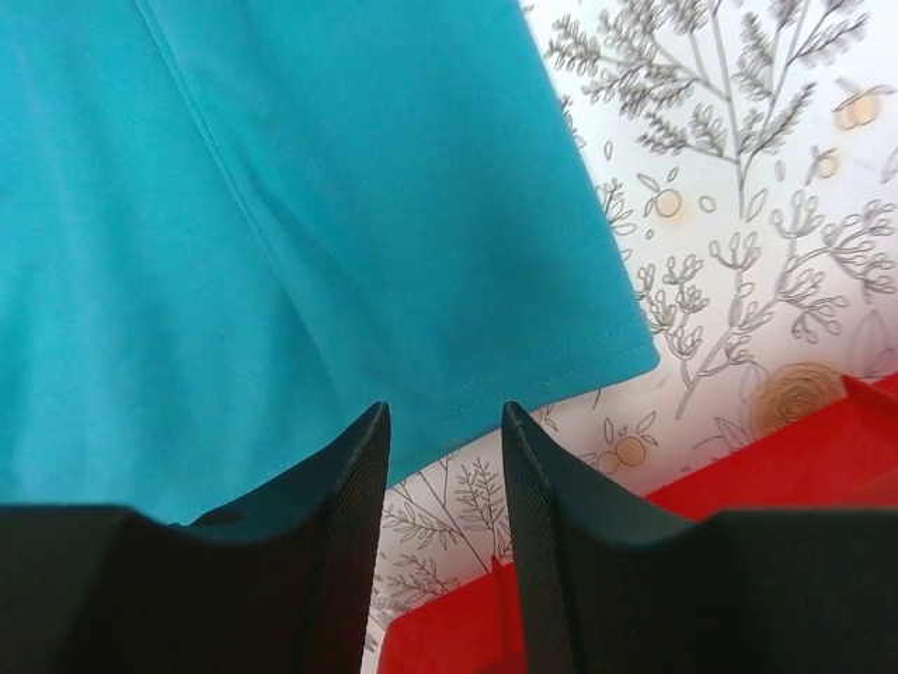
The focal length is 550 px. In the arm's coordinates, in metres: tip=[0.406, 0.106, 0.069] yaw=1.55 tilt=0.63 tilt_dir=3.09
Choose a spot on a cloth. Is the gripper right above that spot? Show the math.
Cloth: pixel (285, 216)
Going straight down, the gripper lands at: (443, 360)
Error right in the image ≈ -0.054 m
Error up in the image ≈ 0.052 m
Image right, in the arm's axes = (cos(yaw), sin(yaw)) = (cos(1.55), sin(1.55)) = (0.021, 1.000)
Image up, in the arm's axes = (-sin(yaw), cos(yaw)) = (-1.000, 0.021)
Move = error right × image right + error up × image up = -0.054 × (0.021, 1.000) + 0.052 × (-1.000, 0.021) = (-0.053, -0.053) m
Target = tip + move = (0.406, 0.106) + (-0.053, -0.053) = (0.353, 0.053) m
Distance to move = √((-0.053)² + (-0.053)²) = 0.075 m
Lined up (within 0.02 m)? 0.075 ≥ 0.02, so no
